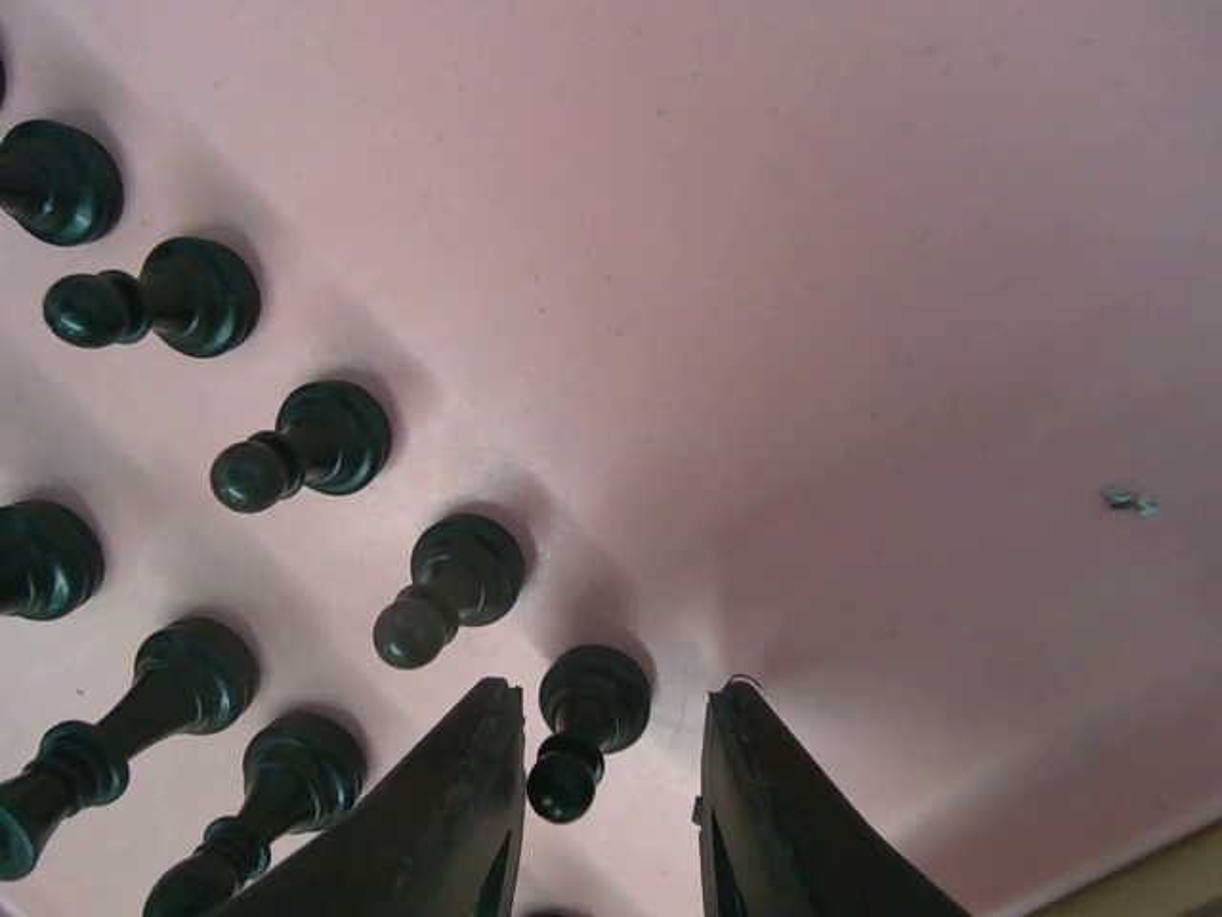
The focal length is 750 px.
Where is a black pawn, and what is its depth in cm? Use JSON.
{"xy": [329, 444], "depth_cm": 9.6}
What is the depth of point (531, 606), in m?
0.10
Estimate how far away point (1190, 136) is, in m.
0.07
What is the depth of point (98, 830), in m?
0.14
